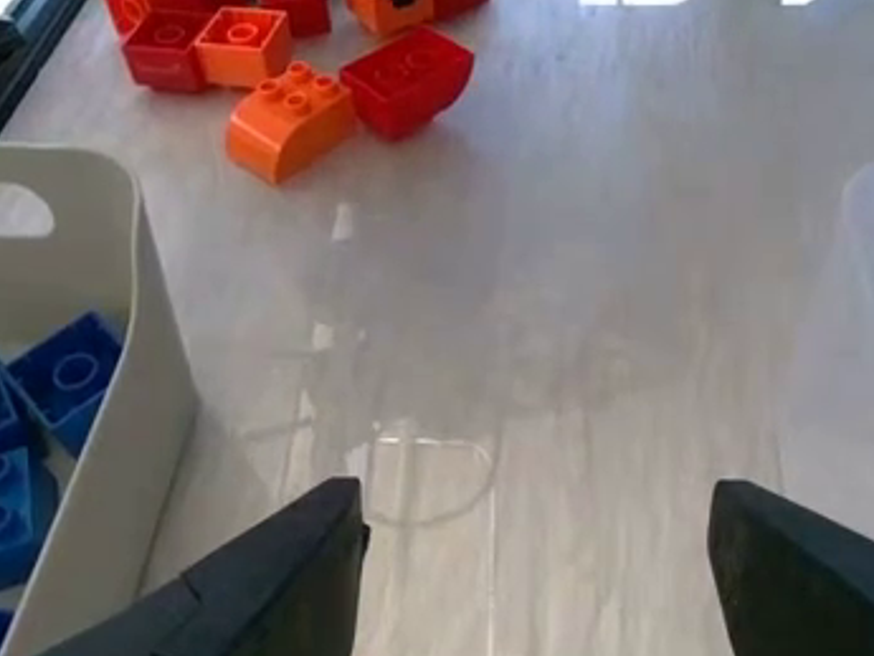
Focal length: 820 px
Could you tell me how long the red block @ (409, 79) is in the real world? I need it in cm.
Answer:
5.3
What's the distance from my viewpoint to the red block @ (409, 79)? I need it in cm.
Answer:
33.6
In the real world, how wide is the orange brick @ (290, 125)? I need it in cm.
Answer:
3.6
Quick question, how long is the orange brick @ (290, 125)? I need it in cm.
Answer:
5.2
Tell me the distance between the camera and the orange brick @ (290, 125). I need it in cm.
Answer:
32.1
